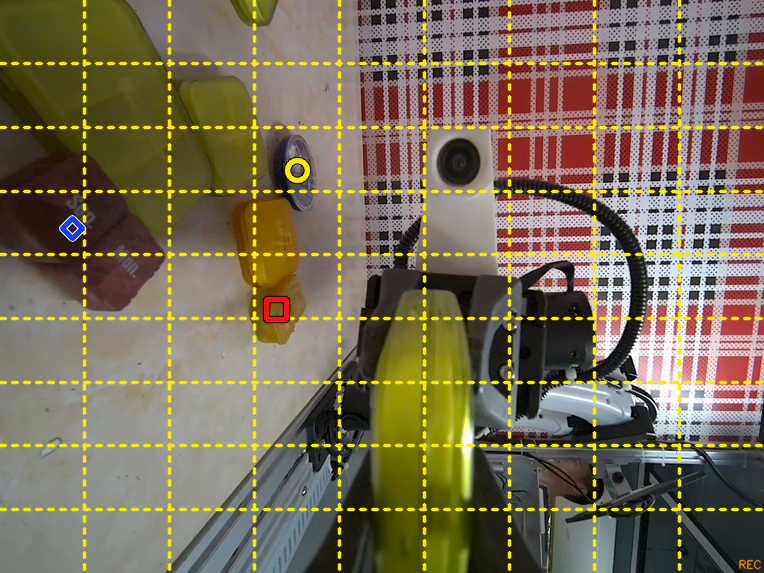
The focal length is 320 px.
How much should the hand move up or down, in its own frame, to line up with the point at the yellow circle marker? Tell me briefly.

Should be 3.3 centimetres up.

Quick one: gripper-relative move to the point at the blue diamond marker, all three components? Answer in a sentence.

Travel 14.1 centimetres to the left, 4.8 centimetres up and 6.4 centimetres forward.

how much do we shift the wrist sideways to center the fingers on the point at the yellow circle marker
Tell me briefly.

About 13.1 centimetres to the left, I think.

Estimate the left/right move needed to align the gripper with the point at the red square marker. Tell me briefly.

Just about 12.9 centimetres to the left.

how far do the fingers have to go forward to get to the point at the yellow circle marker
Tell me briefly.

The point at the yellow circle marker: 29.4 centimetres.

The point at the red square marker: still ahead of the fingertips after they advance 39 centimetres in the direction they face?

no

